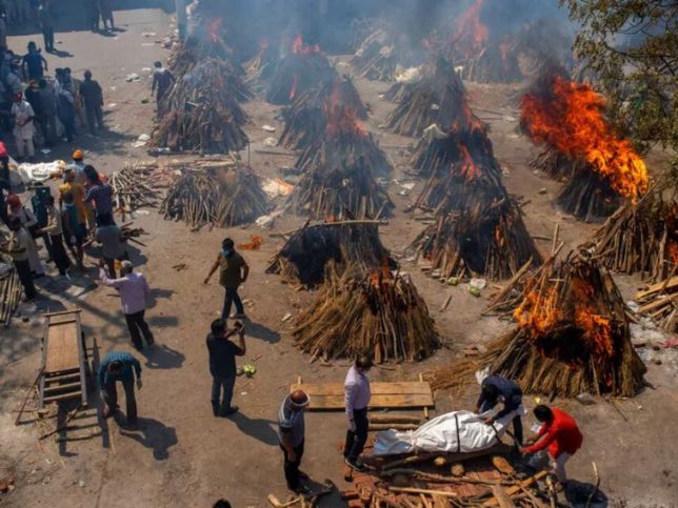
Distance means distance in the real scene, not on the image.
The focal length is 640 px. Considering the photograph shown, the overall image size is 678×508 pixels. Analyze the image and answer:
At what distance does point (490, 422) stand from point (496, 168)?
9.55 metres

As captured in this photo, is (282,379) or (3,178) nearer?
(282,379)

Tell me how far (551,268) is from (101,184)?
28.5ft

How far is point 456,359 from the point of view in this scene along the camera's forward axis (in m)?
10.6

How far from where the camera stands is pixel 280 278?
41.4 feet

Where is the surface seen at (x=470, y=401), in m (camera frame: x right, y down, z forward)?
(1.99, 2.24, 9.64)

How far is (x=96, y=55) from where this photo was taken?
86.4ft

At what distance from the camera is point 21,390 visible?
9.46 m

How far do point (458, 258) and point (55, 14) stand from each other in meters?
26.3

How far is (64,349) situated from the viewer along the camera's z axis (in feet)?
30.8

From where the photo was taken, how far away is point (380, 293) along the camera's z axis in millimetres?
10455

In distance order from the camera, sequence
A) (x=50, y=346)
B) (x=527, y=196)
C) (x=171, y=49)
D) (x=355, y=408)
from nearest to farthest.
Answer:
(x=355, y=408) < (x=50, y=346) < (x=527, y=196) < (x=171, y=49)

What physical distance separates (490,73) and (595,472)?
65.2 feet

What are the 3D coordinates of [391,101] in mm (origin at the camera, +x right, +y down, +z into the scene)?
(1900, -5560, 23185)

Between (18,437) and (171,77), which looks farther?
(171,77)

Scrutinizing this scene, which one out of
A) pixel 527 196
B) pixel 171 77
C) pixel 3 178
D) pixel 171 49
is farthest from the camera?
pixel 171 49

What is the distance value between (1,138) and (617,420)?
16.5 m

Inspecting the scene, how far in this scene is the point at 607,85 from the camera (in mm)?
11468

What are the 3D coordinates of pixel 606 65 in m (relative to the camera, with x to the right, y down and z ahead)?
(4.69, -3.30, 11.09)

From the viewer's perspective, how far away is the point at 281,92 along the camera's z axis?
2255cm

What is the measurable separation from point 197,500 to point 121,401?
2231 mm

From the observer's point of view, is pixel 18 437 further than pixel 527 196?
No

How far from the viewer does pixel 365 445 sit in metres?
8.68
